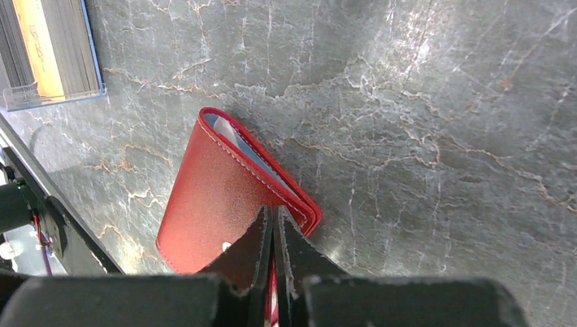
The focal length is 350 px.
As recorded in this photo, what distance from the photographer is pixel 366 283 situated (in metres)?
0.034

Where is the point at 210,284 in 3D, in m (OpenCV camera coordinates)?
(-0.008, 0.012, 0.033)

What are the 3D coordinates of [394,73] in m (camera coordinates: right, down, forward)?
(0.035, -0.030, 0.118)

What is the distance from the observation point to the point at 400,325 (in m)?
0.031

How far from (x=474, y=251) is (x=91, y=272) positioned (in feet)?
1.407

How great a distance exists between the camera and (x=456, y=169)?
11.3 cm

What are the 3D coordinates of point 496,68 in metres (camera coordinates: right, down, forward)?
(0.058, -0.026, 0.099)

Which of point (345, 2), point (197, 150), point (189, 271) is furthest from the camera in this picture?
point (189, 271)

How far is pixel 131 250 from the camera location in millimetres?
314

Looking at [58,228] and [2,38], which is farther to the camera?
[58,228]

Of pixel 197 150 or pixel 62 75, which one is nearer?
pixel 197 150

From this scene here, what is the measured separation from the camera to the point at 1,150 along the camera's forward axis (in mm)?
544

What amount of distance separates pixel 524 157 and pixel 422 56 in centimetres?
4.2

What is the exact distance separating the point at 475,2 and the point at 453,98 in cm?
2.6

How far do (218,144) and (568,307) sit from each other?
138 millimetres

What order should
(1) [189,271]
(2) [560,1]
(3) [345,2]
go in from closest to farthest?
(2) [560,1] < (3) [345,2] < (1) [189,271]

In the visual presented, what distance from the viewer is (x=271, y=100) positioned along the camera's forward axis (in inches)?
6.12

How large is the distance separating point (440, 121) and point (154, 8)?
0.529 feet

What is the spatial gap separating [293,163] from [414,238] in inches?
2.32

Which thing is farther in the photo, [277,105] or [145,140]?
[145,140]

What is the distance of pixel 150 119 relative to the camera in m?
0.227

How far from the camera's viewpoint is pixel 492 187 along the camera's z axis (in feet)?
0.355

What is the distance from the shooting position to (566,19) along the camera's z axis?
88 mm
